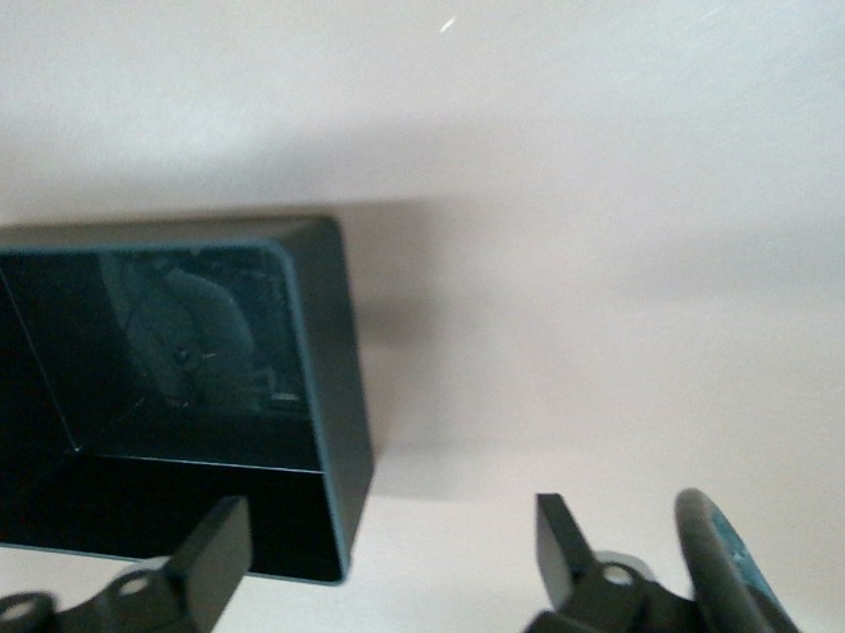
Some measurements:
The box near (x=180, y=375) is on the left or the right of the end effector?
left
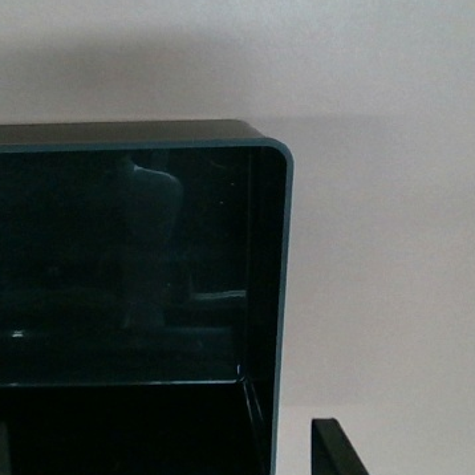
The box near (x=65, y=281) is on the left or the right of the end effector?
left
